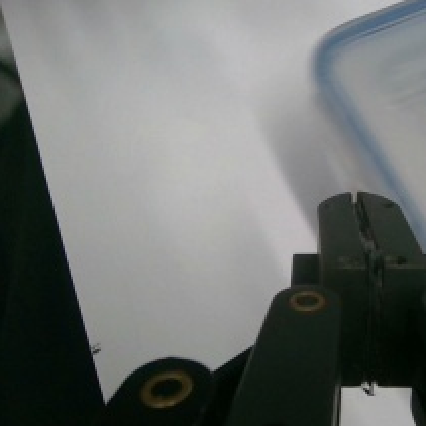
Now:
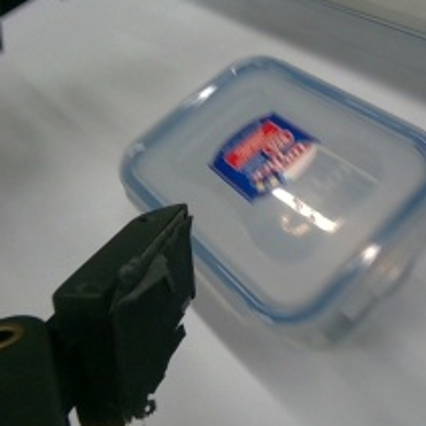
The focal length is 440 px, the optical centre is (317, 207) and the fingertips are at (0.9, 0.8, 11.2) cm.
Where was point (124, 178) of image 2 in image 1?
[314, 73]
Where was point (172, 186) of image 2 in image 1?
[379, 110]
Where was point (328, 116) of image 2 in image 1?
out of view
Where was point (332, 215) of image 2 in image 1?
out of view
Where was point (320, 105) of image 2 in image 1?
out of view
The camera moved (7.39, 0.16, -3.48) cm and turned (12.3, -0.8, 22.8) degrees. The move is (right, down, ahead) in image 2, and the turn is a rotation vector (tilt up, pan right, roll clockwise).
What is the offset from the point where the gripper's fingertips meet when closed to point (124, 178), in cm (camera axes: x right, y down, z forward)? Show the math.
Same point in image 1: (314, 73)
Lens distortion: small
With the camera's turn undone = (314, 73) rotated by (-12.3, 0.8, -22.8) degrees = (288, 179)
Shift in x = 288 - 124 = 164 px
Pixels from centre = 288 - 317 = -29 px
Depth = (focal length × move right - pixels from centre × move ahead) / shift = (440 × 7.39 - (-29) × (-3.48)) / 164 = (3251.6 - 100.92) / 164 = 3150.68 / 164 = 19.2 cm
Right of the camera = (x - centre x) × depth / focal length = (124 - 317) × 19.2 / 440 = -8.4 cm
Down from the camera = (y - centre y) × depth / focal length = (178 - 207) × 19.2 / 440 = -1.3 cm
Offset = (right, down, depth) - fingertips = (-8.4, -1.3, 19.2) - (0.9, 0.8, 11.2) = (-9.3, -2.1, 8.0) cm
Would the fingertips close on that exact spot? no
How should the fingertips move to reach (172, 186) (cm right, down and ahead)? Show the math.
Same point in image 1: (379, 110)
Lens distortion: small
With the camera's turn undone = (379, 110) rotated by (-12.3, 0.8, -22.8) degrees = (360, 186)
Shift in x = 360 - 172 = 188 px
Pixels from centre = 360 - 317 = 43 px
Depth = (focal length × move right - pixels from centre × move ahead) / shift = (440 × 7.39 - 43 × (-3.48)) / 188 = (3251.6 - (-149.64)) / 188 = 3401.24 / 188 = 18.1 cm
Right of the camera = (x - centre x) × depth / focal length = (172 - 317) × 18.1 / 440 = -6.0 cm
Down from the camera = (y - centre y) × depth / focal length = (186 - 207) × 18.1 / 440 = -0.9 cm
Offset = (right, down, depth) - fingertips = (-6.0, -0.9, 18.1) - (0.9, 0.8, 11.2) = (-6.9, -1.7, 6.9) cm
Would the fingertips close on that exact spot? no
